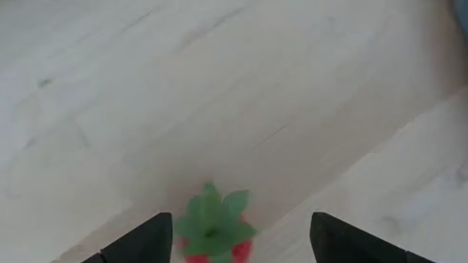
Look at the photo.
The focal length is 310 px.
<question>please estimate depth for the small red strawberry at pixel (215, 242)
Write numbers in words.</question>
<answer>fourteen centimetres</answer>
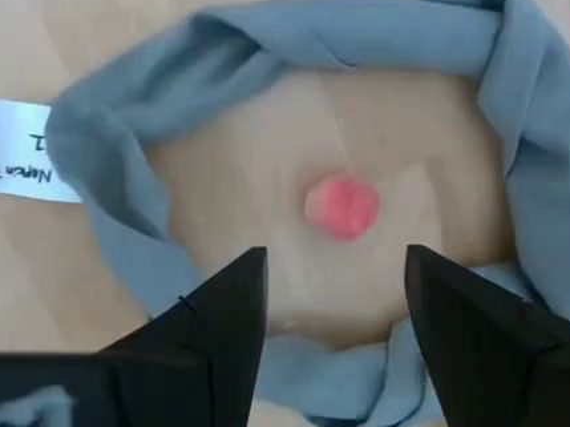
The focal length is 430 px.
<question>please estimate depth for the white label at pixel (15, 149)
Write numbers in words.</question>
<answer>sixteen centimetres</answer>
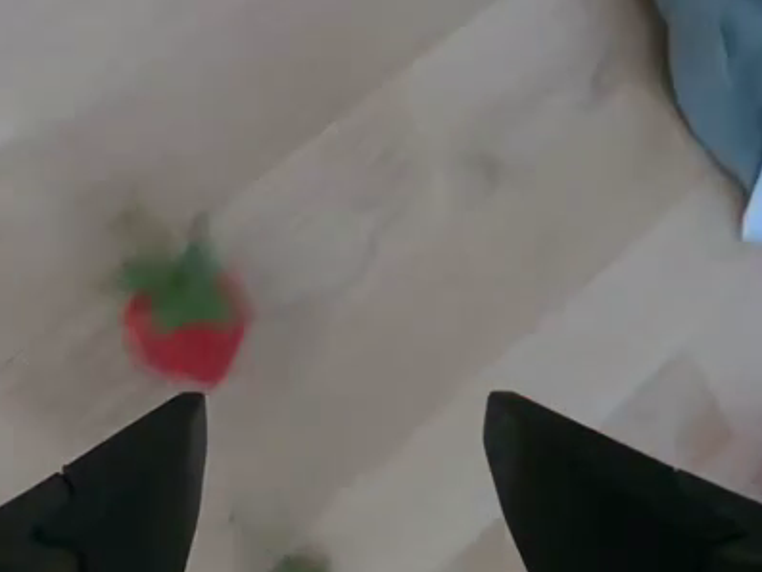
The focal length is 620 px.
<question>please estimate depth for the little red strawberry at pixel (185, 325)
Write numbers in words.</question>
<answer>fifteen centimetres</answer>
